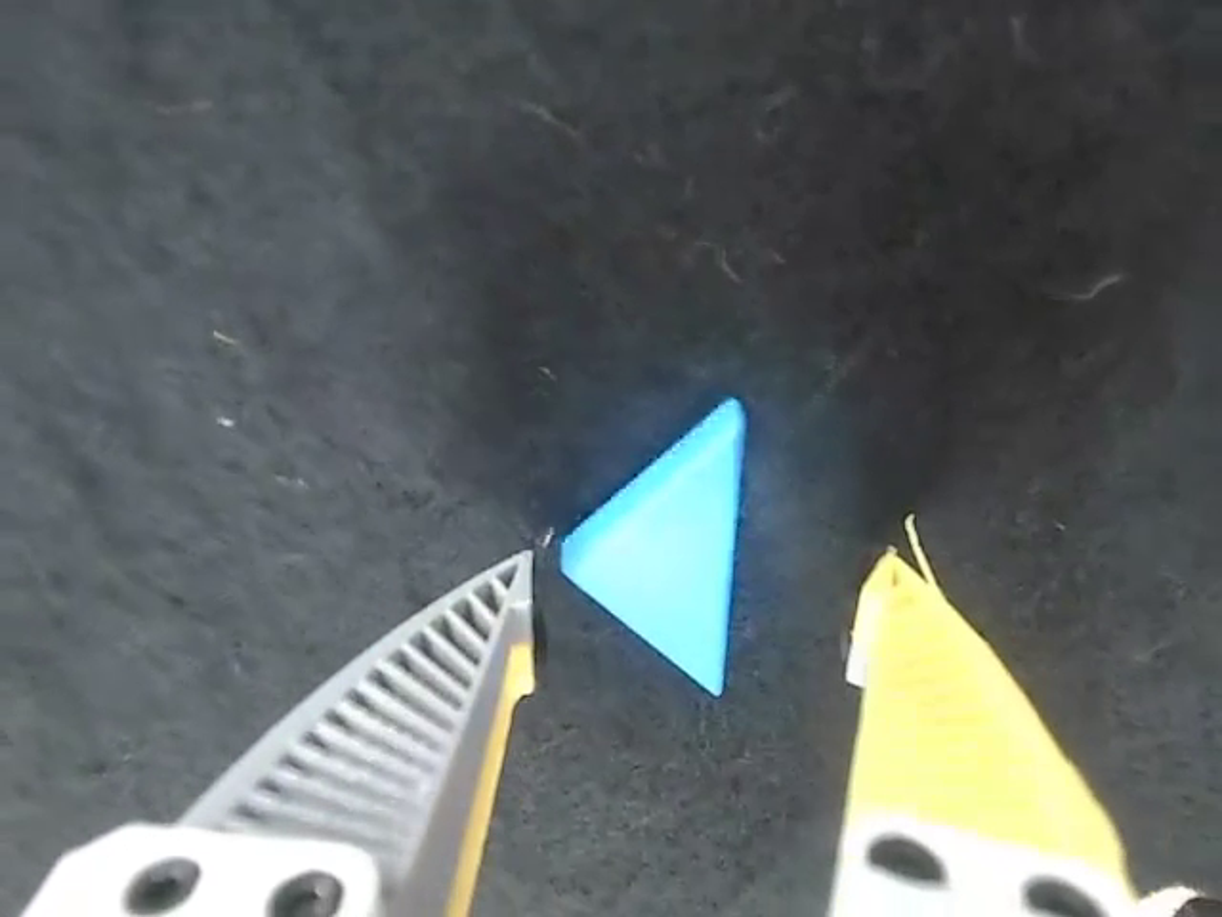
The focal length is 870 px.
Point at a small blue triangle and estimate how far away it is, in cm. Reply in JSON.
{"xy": [665, 547], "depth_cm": 11.9}
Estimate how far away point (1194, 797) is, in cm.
16.5
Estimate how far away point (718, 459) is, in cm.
11.8
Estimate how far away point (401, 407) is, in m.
0.118
